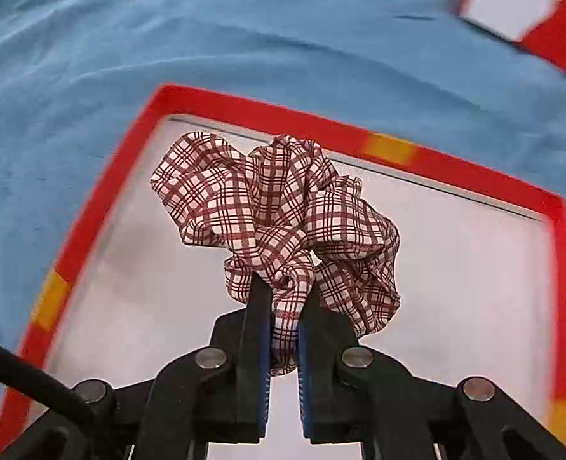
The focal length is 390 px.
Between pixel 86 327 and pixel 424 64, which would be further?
pixel 424 64

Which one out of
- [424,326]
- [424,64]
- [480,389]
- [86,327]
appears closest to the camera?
[480,389]

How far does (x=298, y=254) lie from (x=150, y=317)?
3.84 inches

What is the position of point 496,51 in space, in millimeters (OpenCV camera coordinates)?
(208, -165, 306)

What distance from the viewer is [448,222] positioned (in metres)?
0.215

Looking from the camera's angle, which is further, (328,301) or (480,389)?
(328,301)

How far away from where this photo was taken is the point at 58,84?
0.750ft

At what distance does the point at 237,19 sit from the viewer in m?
0.278

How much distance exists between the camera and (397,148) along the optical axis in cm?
20.8

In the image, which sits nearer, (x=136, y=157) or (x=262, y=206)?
(x=262, y=206)

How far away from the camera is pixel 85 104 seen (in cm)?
22.4

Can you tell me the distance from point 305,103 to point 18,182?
0.630 ft

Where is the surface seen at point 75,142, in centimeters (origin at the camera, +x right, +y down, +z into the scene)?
(-12.8, -5.1, 21.2)

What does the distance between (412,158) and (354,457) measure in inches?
6.35

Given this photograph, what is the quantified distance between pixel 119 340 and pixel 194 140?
10.5cm

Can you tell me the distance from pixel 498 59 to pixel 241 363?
0.356 m

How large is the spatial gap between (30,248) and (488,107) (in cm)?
33.0

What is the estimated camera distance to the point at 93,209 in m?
0.174

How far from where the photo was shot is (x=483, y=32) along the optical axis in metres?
0.317

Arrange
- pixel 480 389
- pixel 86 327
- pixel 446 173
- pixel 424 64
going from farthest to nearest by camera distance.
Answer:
pixel 424 64
pixel 446 173
pixel 86 327
pixel 480 389

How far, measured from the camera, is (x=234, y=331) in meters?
0.097

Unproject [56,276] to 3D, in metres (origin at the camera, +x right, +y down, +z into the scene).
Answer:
(-0.101, 0.024, 0.154)

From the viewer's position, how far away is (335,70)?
26.0cm
